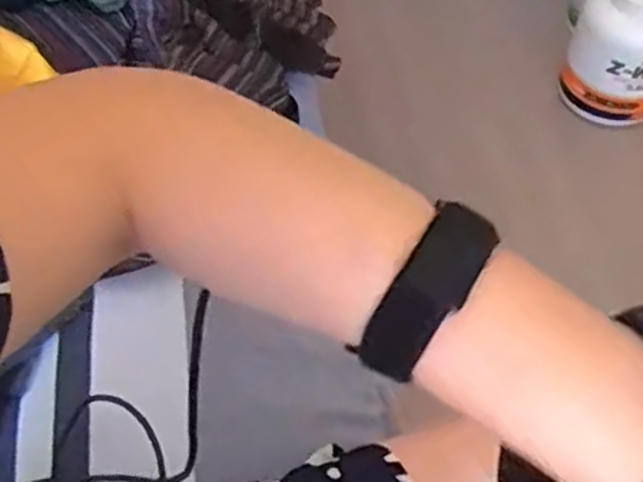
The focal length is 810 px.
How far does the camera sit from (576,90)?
1.498 m

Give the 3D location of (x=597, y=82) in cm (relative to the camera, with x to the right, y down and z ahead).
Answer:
(49.7, -29.0, 145.4)

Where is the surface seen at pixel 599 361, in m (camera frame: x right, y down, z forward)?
(0.096, 0.041, 0.288)

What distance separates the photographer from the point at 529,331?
0.931 feet

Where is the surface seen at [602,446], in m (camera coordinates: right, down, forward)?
(0.096, 0.069, 0.288)

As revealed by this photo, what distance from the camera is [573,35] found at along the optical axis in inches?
58.12

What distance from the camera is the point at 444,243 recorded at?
283 mm

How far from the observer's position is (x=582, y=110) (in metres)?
1.518

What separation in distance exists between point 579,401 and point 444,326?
54mm

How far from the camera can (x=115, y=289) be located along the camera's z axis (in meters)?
0.707

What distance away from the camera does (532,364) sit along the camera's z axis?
11.26 inches

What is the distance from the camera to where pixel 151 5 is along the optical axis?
830 mm

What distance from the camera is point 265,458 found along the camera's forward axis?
29.03 inches
